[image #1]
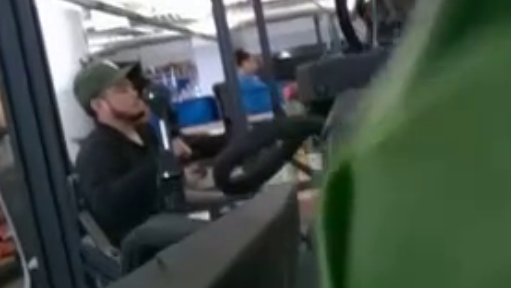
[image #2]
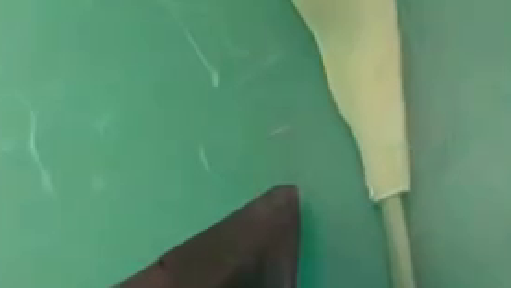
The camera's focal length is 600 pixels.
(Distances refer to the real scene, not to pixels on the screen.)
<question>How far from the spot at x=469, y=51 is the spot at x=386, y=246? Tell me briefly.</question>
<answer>Around 4.3 centimeters.</answer>
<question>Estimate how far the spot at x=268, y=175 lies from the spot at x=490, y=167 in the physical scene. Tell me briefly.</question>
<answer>~4.3 centimeters</answer>
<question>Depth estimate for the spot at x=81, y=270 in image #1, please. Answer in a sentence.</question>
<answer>I'd estimate 60.9 centimeters.</answer>
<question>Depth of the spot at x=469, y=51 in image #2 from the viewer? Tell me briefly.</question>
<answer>11.7 centimeters, roughly.</answer>
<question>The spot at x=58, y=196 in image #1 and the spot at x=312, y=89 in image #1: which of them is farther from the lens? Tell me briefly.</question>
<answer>Looks like the spot at x=58, y=196 in image #1.</answer>
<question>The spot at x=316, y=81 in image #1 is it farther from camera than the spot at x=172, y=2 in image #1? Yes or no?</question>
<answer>No.</answer>
